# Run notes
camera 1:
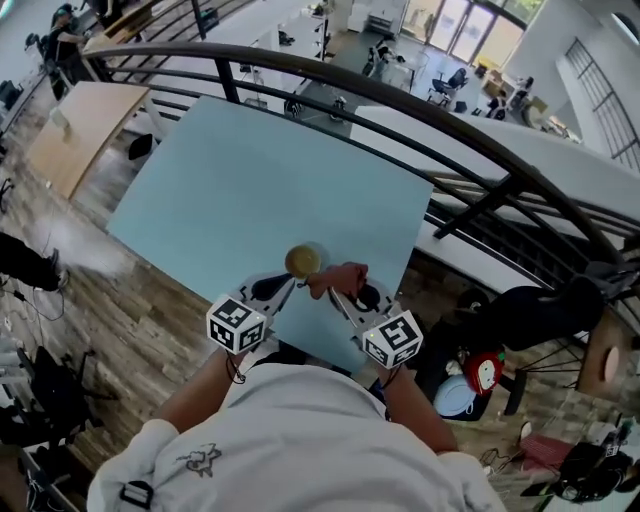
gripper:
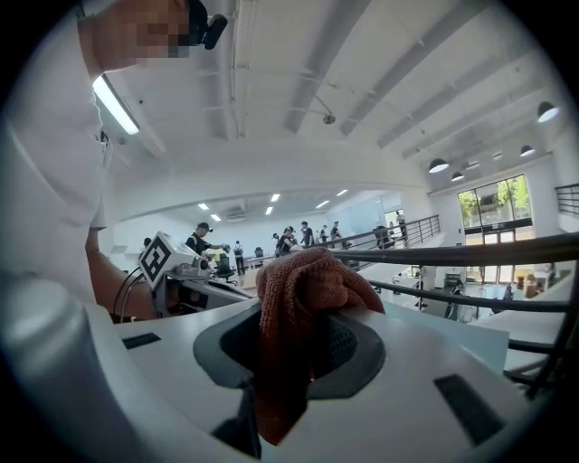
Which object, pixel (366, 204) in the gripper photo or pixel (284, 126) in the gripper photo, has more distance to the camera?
pixel (366, 204) in the gripper photo
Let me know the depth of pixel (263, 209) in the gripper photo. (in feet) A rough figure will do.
19 feet
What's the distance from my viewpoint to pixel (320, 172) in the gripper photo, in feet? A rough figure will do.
10 feet
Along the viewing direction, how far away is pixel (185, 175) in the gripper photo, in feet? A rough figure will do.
7 feet
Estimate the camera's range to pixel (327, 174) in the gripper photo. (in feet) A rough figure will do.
10 feet
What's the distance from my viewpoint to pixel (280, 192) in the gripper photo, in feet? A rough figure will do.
9 feet
